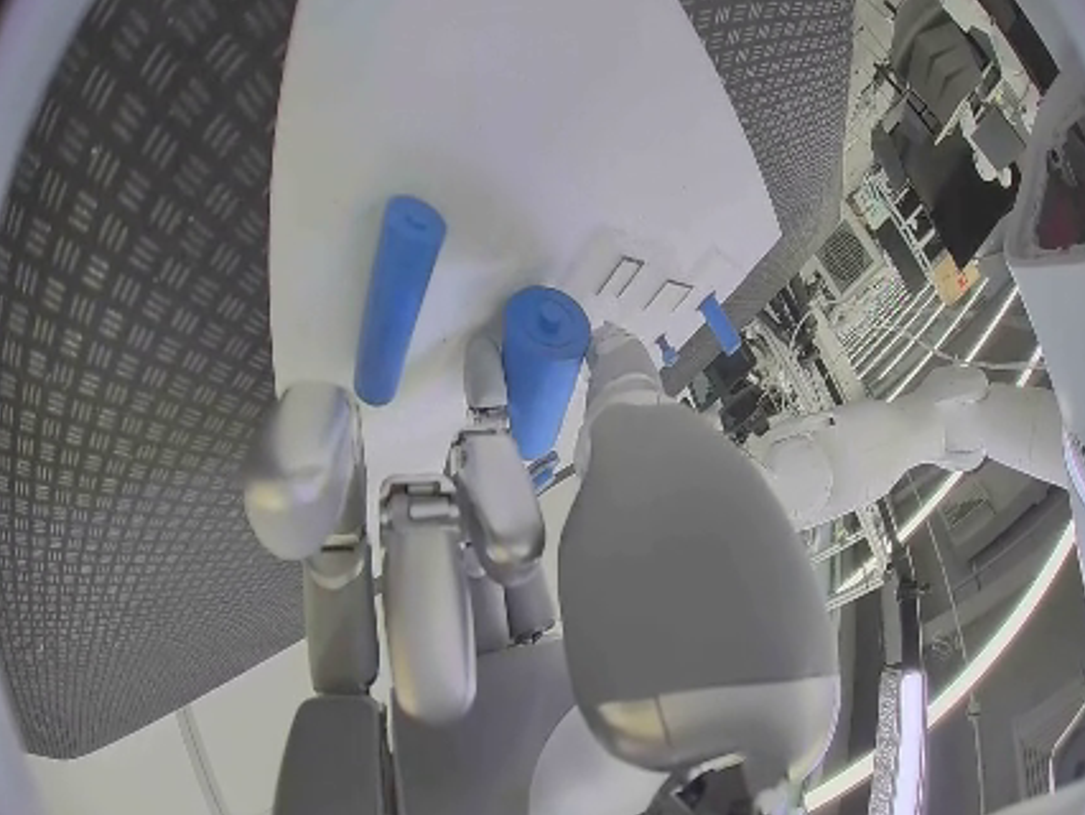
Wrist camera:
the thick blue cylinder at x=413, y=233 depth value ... 2.5 inches
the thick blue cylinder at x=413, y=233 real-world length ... 1.9 inches
